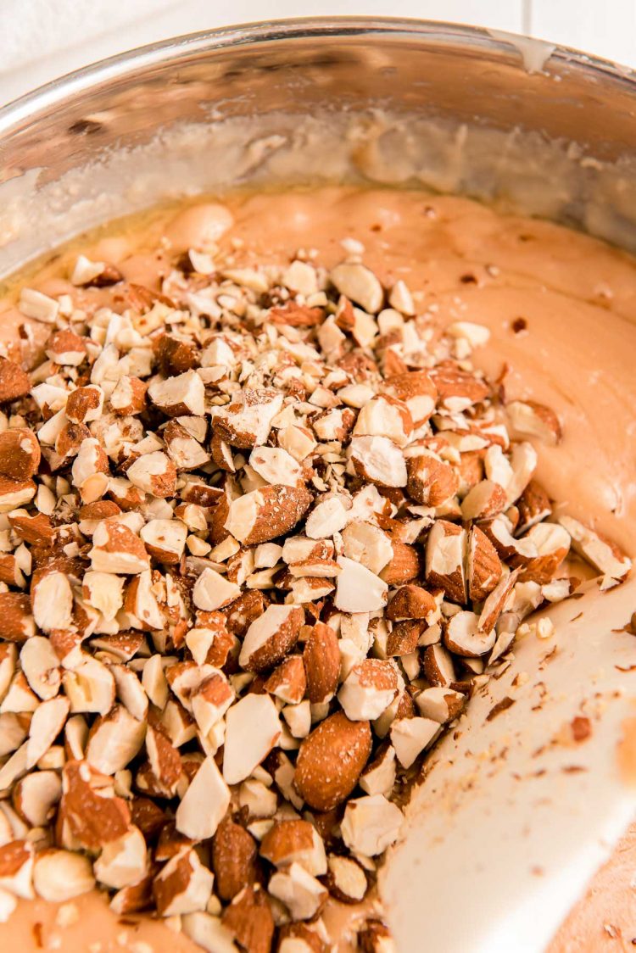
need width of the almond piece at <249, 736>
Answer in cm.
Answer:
1
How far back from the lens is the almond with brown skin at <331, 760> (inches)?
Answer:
11
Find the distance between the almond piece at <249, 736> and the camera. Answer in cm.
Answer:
27
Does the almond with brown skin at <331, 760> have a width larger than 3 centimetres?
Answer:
no
